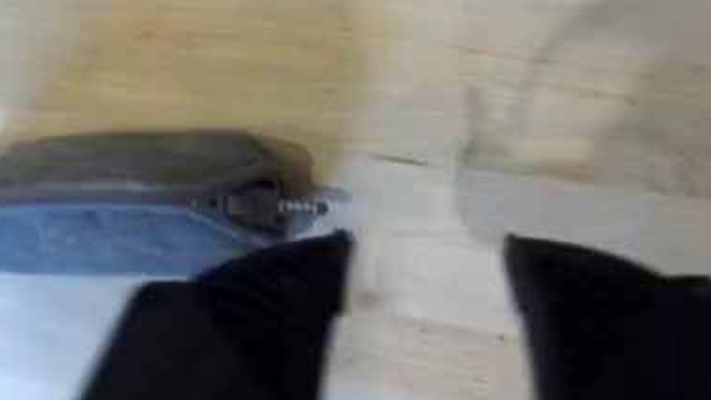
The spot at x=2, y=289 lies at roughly 49.2 cm from the camera.
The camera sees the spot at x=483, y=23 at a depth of 37.0 cm.
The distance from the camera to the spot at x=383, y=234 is 40.2 cm.
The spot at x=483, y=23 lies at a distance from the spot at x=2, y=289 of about 36.5 cm.
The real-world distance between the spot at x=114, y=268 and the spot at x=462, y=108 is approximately 22.4 cm.
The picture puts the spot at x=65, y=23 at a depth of 45.1 cm.
